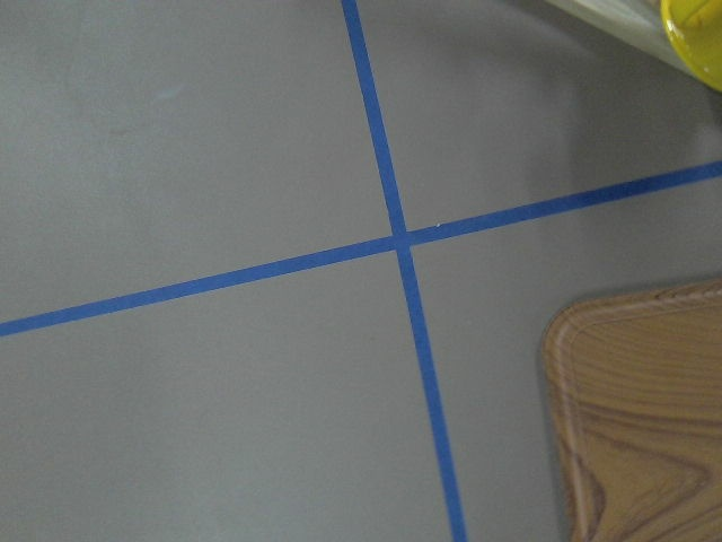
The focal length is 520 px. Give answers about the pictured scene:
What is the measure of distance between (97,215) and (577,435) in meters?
0.363

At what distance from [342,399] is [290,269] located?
0.097 meters

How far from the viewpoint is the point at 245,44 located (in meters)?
0.369

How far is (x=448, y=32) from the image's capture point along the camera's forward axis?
1.159ft

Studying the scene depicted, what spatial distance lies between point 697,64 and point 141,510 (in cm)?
44.7

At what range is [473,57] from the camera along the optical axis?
352mm

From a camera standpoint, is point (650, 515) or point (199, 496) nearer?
point (650, 515)

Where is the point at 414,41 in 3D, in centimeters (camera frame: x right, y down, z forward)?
(3.6, -15.8, 35.6)

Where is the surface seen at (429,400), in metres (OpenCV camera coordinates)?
(0.046, 0.086, 0.354)

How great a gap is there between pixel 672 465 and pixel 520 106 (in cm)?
24.7

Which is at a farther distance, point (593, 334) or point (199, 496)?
point (199, 496)

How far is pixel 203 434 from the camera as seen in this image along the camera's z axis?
1.221 ft

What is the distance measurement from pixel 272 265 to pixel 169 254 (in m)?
0.076

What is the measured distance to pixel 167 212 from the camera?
377mm

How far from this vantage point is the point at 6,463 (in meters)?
0.389

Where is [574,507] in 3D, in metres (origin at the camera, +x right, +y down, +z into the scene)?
(0.137, 0.150, 0.336)

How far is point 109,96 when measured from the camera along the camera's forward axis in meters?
0.381

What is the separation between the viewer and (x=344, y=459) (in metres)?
0.361

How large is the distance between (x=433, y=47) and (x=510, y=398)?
0.789 feet

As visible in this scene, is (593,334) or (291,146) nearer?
(593,334)

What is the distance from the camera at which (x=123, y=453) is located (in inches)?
14.90
